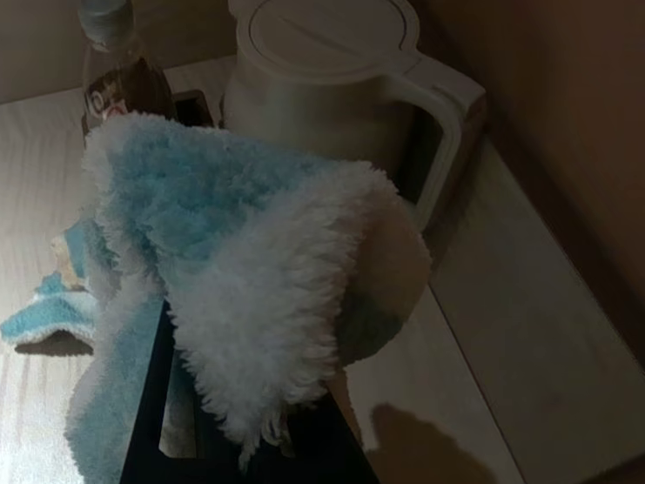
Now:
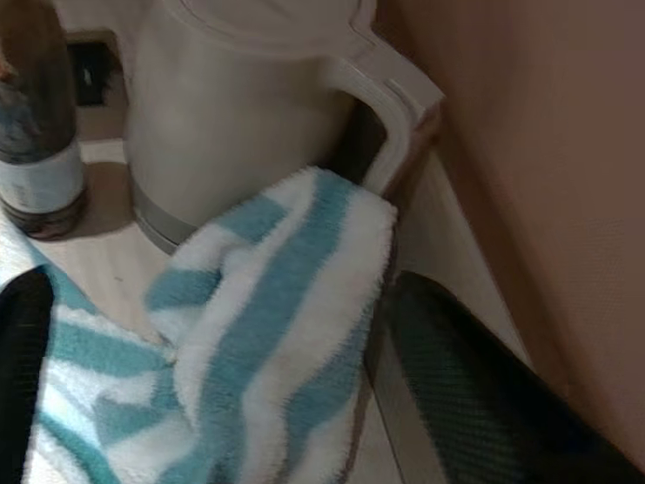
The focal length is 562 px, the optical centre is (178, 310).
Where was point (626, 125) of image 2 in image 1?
[640, 85]
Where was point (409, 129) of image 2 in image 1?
[459, 123]
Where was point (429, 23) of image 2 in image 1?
[470, 36]
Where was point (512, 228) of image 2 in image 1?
[565, 190]
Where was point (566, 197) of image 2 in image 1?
[605, 153]
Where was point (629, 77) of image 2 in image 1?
[635, 46]
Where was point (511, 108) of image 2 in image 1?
[548, 91]
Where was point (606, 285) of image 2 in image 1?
out of view
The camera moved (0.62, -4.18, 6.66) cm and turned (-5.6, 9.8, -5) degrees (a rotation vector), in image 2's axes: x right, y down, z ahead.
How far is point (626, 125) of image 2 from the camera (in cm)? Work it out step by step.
In image 1: (640, 85)
Lens distortion: too large to triangulate
Estimated depth ≈ 20.8 cm
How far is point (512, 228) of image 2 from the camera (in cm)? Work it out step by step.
In image 1: (565, 190)
Lens distortion: too large to triangulate
Estimated depth ≈ 26.9 cm
